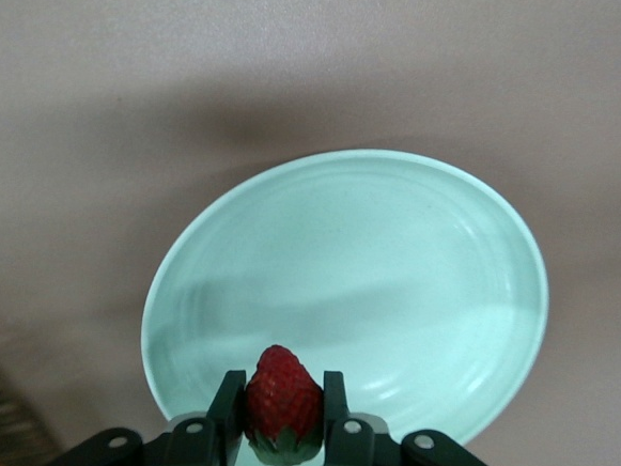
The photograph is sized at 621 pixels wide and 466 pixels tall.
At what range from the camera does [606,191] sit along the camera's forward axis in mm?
212

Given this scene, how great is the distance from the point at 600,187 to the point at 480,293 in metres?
0.08

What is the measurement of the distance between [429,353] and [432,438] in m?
0.13

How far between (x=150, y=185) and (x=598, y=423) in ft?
1.06

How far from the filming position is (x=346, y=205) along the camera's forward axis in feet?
0.63

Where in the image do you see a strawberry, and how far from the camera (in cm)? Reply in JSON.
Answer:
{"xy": [282, 404], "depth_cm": 13.6}

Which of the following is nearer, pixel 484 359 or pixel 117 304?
pixel 117 304

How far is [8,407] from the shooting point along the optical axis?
0.22 m

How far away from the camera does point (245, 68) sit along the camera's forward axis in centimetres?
17.1

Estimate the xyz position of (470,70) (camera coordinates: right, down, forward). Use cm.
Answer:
(7.0, -7.1, 18.2)

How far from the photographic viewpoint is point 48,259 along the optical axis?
192 millimetres

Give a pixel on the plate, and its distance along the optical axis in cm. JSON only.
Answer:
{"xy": [391, 255], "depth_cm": 20.7}

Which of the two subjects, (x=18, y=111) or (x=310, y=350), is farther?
(x=310, y=350)

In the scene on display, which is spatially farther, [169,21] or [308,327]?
[308,327]

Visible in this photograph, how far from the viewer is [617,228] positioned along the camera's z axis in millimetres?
221

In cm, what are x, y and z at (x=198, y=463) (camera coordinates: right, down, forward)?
(-2.6, 5.4, 9.5)

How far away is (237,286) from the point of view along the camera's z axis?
203 millimetres

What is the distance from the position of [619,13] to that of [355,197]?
0.452 feet

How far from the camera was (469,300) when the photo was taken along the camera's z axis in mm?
220
